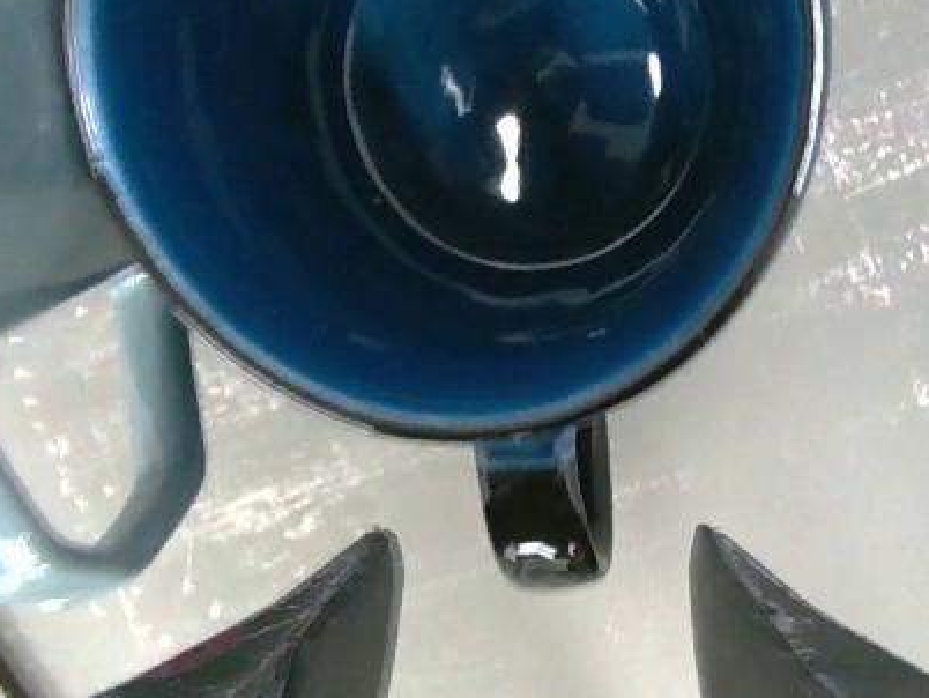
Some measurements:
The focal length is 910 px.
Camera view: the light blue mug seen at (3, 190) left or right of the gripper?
left
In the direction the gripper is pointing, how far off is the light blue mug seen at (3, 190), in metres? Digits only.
0.006
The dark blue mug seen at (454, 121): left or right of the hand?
left
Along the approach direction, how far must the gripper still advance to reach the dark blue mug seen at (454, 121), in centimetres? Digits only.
7.8
